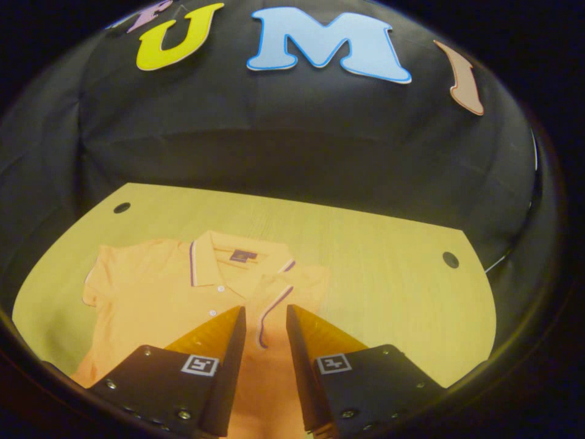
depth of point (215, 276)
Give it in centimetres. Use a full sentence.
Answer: Measured from the camera, point (215, 276) is 27.3 cm away.
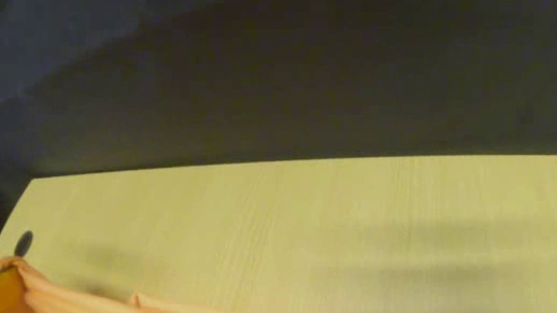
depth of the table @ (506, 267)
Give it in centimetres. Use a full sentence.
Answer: Measured from the camera, the table @ (506, 267) is 19.1 cm away.
